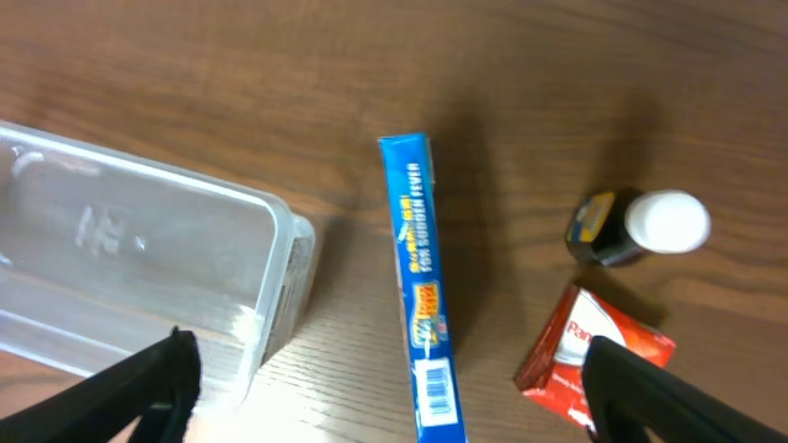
1. Distance and direction, both horizontal and vertical, from the gripper's aim to the red box at (563,380)?
Depth aside, aligning with the red box at (563,380) needs a move of 11.4 centimeters to the right and 13.6 centimeters down.
2. How far is the fingertip position from the blue box at (416,283)?
The gap between the jaw tips and the blue box at (416,283) is about 11.9 centimeters.
3. Measure the gap from the fingertips to the white cap at (642,227).
From the end effector fingertips to the white cap at (642,227) it is 17.1 centimeters.
4. distance camera the red box at (563,380)
The red box at (563,380) is at a depth of 26.4 centimeters.
